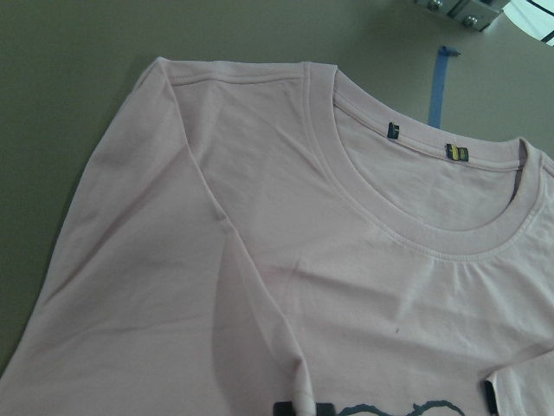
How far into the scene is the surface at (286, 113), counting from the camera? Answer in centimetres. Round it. 26 cm.
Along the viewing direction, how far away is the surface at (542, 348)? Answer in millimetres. 264 mm.
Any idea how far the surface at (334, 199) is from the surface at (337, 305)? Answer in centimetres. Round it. 6 cm.
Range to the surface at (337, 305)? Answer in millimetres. 232 mm.
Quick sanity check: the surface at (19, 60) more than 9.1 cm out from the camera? Yep.
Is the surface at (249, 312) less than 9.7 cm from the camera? Nope.
